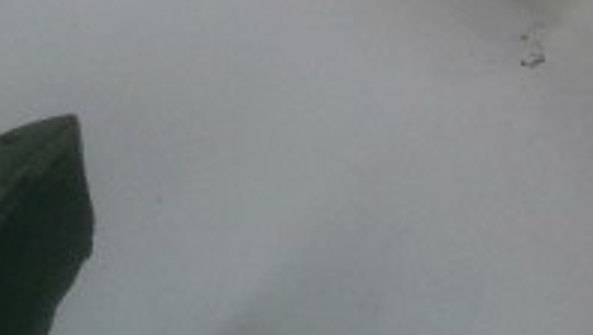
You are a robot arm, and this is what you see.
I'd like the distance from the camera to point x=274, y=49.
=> Roughly 221 millimeters.
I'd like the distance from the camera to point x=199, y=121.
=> Roughly 195 millimeters.
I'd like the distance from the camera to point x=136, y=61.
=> Roughly 208 millimeters.
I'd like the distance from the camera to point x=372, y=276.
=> Roughly 169 millimeters.
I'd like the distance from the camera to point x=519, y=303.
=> Roughly 170 millimeters.
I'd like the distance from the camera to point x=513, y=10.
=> Roughly 255 millimeters.
